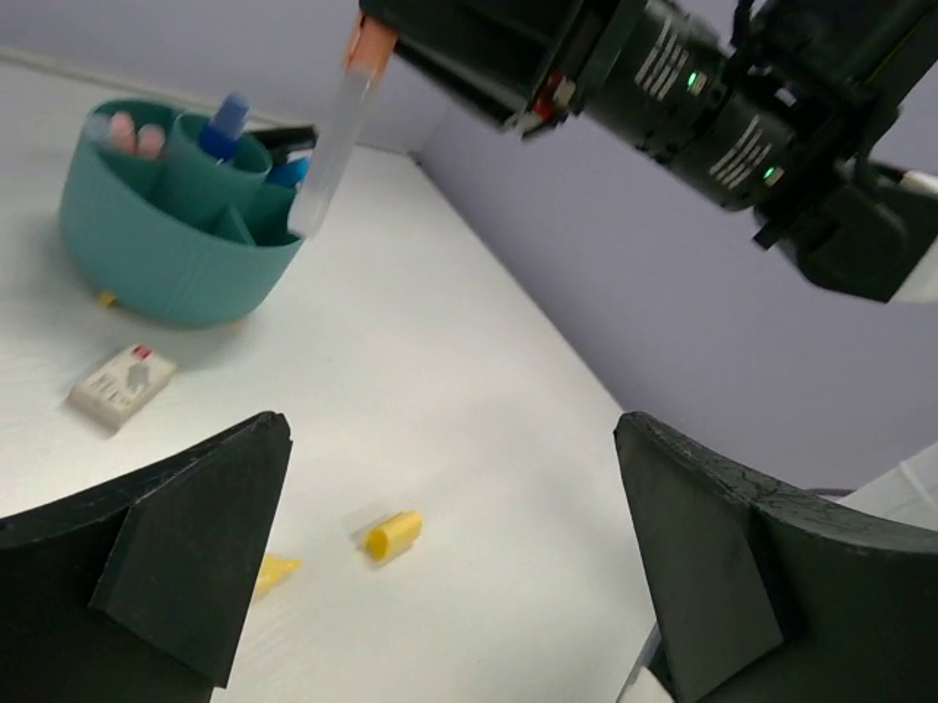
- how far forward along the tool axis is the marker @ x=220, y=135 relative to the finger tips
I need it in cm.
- Around 25.4 centimetres to go.
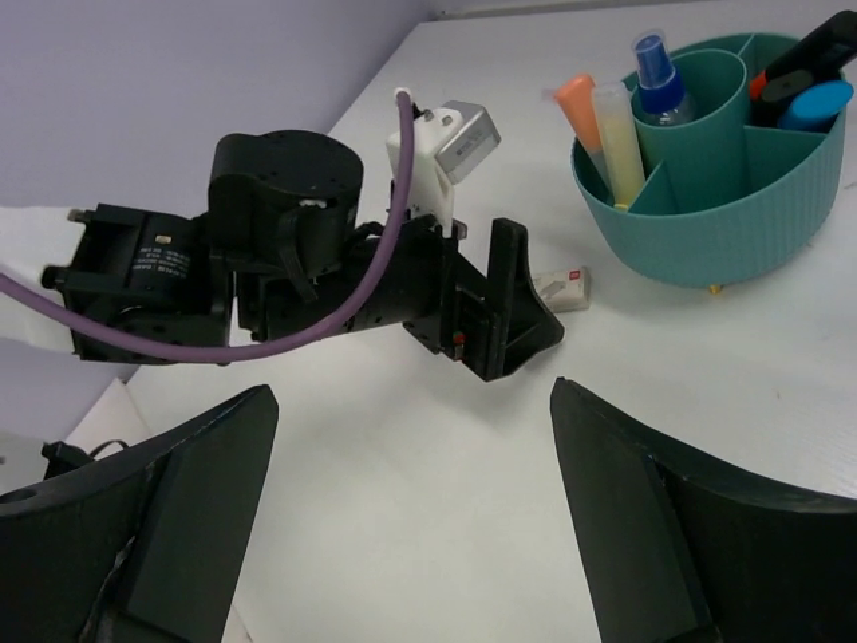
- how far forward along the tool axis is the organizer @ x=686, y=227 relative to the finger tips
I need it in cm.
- Around 14.6 centimetres to go.
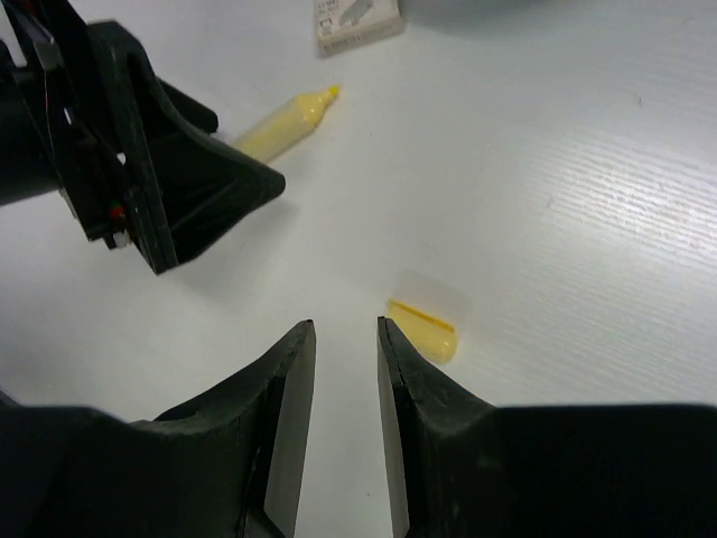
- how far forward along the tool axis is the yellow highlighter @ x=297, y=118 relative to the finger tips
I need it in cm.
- Around 17.0 centimetres to go.
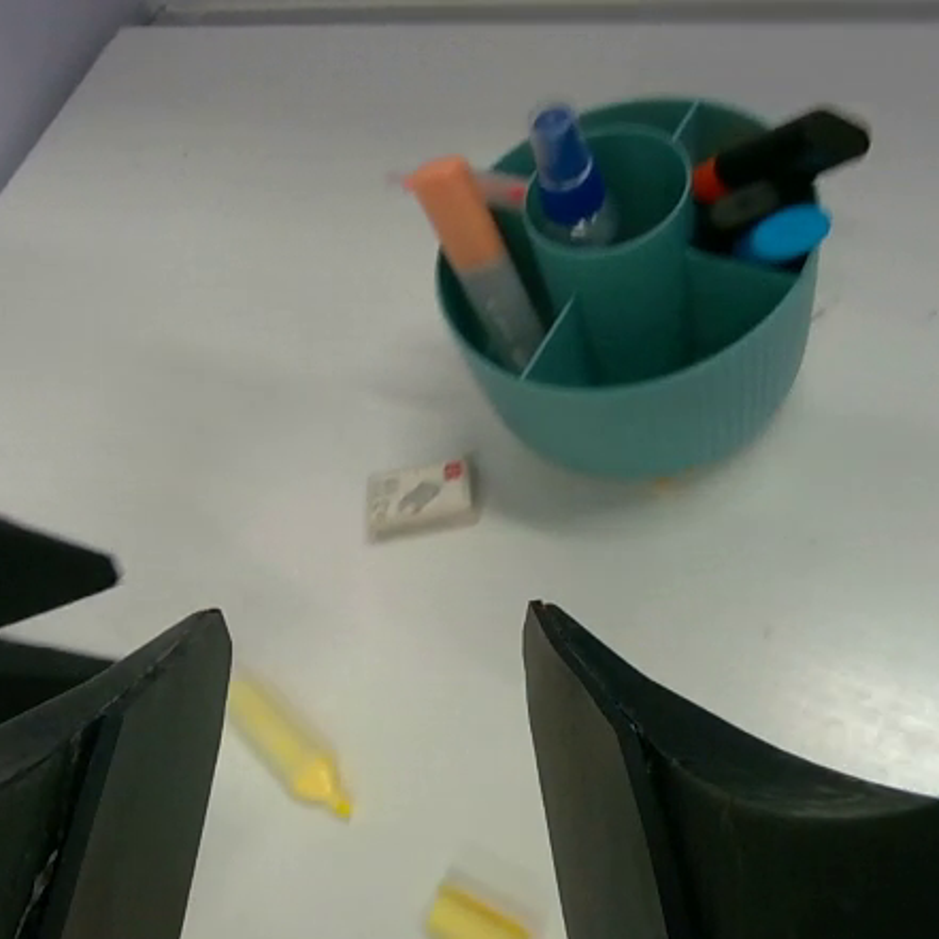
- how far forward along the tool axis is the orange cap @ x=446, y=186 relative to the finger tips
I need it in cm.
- Around 21.7 centimetres to go.
